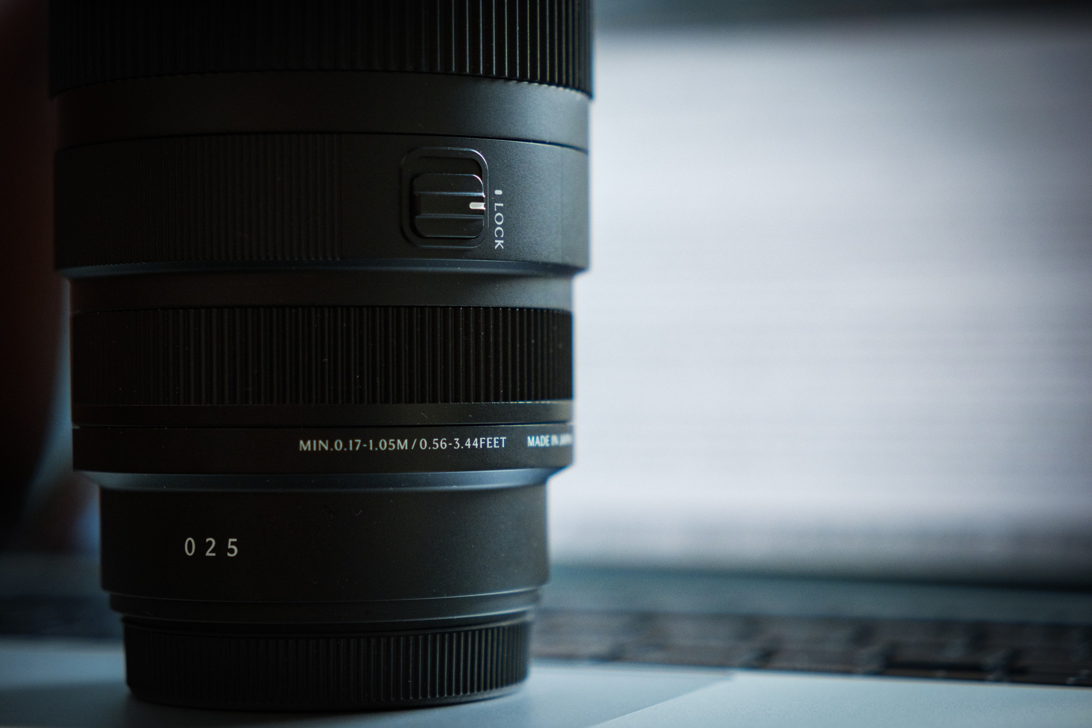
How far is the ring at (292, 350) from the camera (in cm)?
31.3
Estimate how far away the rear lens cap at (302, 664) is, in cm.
31.3
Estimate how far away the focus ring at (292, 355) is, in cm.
31.3
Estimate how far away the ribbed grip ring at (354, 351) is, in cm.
31.3
